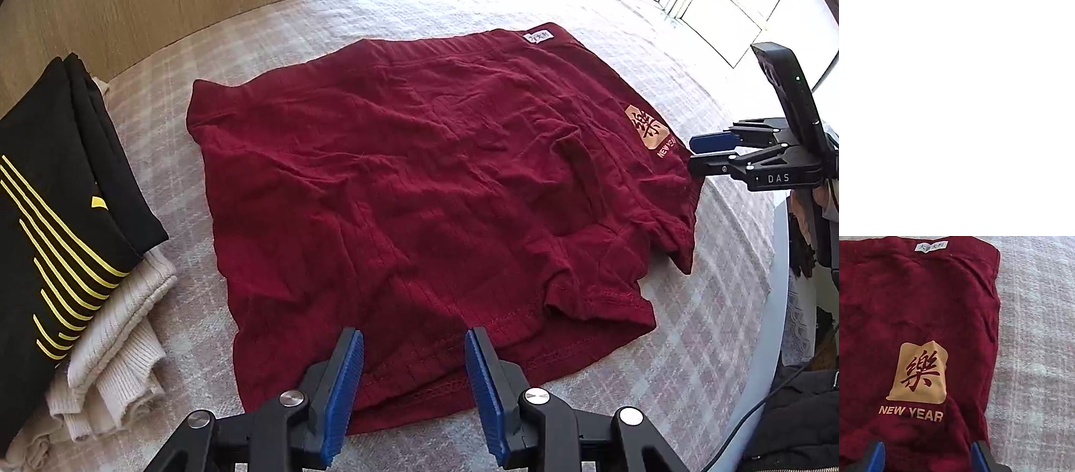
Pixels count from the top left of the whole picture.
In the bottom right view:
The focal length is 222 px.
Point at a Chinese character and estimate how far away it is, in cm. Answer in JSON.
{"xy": [918, 374], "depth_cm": 14.1}
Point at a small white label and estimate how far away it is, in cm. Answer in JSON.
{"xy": [933, 246], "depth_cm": 18.5}
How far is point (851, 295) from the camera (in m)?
0.175
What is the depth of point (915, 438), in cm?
12.7
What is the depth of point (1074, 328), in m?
0.159
